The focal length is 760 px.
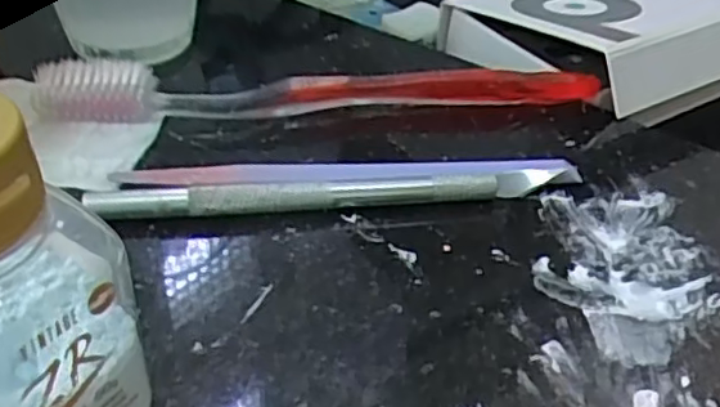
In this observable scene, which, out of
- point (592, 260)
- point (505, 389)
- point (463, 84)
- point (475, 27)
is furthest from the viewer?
point (475, 27)

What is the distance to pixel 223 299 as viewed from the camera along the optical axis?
0.188 meters

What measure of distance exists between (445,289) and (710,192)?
98mm

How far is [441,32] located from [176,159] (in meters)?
0.147

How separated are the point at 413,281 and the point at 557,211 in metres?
0.054

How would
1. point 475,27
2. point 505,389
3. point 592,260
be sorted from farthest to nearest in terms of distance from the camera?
point 475,27
point 592,260
point 505,389

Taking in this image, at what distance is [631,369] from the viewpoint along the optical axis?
178 millimetres

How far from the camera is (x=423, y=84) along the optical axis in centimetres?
26.0

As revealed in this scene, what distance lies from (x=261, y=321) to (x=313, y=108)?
0.307 ft

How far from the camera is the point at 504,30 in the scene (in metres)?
0.302

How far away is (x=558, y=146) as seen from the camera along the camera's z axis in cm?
25.1

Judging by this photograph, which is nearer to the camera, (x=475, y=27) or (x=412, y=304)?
(x=412, y=304)

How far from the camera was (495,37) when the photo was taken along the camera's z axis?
30.8 cm

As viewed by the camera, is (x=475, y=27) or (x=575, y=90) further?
(x=475, y=27)

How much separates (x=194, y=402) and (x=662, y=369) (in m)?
0.108

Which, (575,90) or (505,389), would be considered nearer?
(505,389)

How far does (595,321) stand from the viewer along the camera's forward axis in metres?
0.190

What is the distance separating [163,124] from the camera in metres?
0.245

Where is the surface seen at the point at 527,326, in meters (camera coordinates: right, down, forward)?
(0.041, 0.030, 0.186)

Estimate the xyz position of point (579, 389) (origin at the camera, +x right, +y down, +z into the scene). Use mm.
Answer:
(50, 42, 172)

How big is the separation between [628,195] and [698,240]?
0.025 m

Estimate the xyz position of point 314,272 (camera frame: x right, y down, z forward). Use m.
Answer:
(-0.012, 0.018, 0.197)

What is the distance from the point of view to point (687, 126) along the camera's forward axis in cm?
31.5
